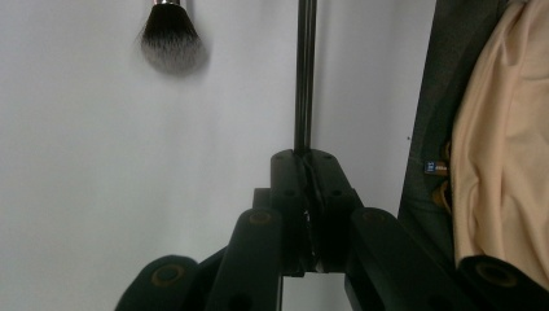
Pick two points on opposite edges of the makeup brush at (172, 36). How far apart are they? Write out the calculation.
True size ≈ 3.2 cm
Edges: (143, 51), (193, 26)
Size in the image = √((193 - 143)² + (51 - 26)²) = 56 px
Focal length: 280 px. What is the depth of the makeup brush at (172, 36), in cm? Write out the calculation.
Depth = focal length × true size / size in the image = 280 × 3.2 / 56 = 16.0 cm
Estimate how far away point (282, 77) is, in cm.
18.7
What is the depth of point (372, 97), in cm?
19.3
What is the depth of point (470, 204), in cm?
24.0
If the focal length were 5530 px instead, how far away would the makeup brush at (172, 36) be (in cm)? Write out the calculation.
Depth = focal length × true size / size in the image = 5530 × 3.2 / 56 = 316.0 cm
